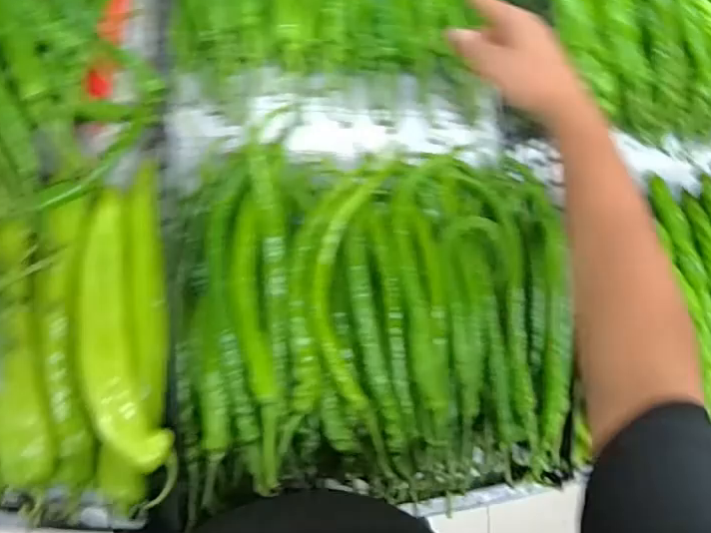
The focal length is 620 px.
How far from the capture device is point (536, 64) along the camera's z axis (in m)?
0.464

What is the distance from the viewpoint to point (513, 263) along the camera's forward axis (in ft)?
1.805

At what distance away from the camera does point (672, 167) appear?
27.38 inches

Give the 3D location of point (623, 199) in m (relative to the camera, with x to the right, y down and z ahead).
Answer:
(0.192, -0.041, 0.407)

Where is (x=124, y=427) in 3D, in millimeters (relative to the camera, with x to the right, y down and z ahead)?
(-161, 120, 411)

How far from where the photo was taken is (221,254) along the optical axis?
0.483m

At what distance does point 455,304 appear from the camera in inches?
20.66

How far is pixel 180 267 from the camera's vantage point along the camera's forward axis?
512 millimetres

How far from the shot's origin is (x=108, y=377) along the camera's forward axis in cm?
42.1

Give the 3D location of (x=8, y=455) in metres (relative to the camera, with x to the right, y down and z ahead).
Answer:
(-0.253, 0.154, 0.400)

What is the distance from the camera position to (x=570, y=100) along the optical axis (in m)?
0.441

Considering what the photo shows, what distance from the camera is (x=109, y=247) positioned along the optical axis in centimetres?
46.7
